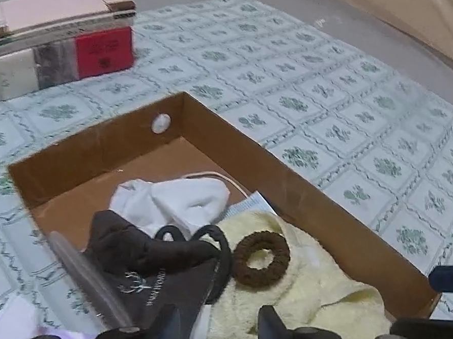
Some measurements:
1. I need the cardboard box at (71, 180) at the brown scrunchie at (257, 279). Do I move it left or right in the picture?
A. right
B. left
A. right
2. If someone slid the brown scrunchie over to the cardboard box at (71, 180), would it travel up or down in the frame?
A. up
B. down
A. up
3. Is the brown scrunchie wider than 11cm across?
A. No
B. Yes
A. No
